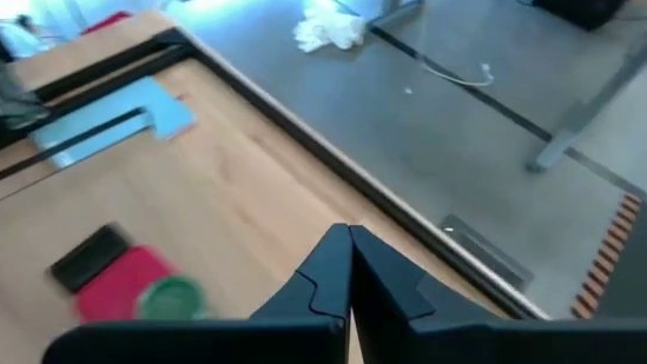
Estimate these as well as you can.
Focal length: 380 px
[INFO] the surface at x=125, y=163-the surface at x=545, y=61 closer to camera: The surface at x=125, y=163
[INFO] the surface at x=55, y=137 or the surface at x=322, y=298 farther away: The surface at x=55, y=137
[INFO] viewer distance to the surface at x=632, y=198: 1.7 m
